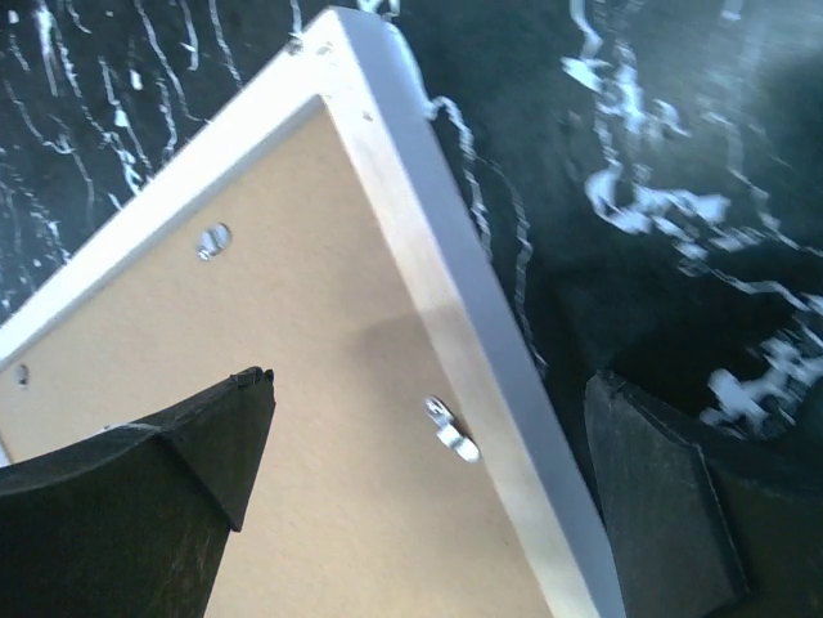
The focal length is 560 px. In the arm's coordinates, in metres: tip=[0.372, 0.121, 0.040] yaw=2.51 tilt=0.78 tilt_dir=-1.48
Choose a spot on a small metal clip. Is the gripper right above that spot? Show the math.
Small metal clip: pixel (450, 437)
Going straight down, the gripper lands at: (439, 371)
Offset right in the picture ≈ -0.003 m
Offset up in the picture ≈ -0.027 m
Picture right, in the arm's axes = (cos(yaw), sin(yaw)) = (cos(2.51), sin(2.51)) = (-0.807, 0.590)
Picture up, in the arm's axes = (-sin(yaw), cos(yaw)) = (-0.590, -0.807)
Move = offset right × picture right + offset up × picture up = -0.003 × (-0.807, 0.590) + (-0.027) × (-0.590, -0.807) = (0.018, 0.020) m
Target = tip + move = (0.372, 0.121) + (0.018, 0.020) = (0.390, 0.141) m
Distance to move = √(0.018² + 0.020²) = 0.027 m
Lined up (within 0.02 m)? 0.027 ≥ 0.02, so no
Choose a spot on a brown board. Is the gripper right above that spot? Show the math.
Brown board: pixel (378, 537)
Going straight down, the gripper lands at: (439, 371)
Offset right in the picture ≈ -0.034 m
Offset up in the picture ≈ -0.078 m
Picture right, in the arm's axes = (cos(yaw), sin(yaw)) = (cos(2.51), sin(2.51)) = (-0.807, 0.590)
Picture up, in the arm's axes = (-sin(yaw), cos(yaw)) = (-0.590, -0.807)
Move = offset right × picture right + offset up × picture up = -0.034 × (-0.807, 0.590) + (-0.078) × (-0.590, -0.807) = (0.073, 0.043) m
Target = tip + move = (0.372, 0.121) + (0.073, 0.043) = (0.445, 0.164) m
Distance to move = √(0.073² + 0.043²) = 0.085 m
Lined up (within 0.02 m)? 0.085 ≥ 0.02, so no
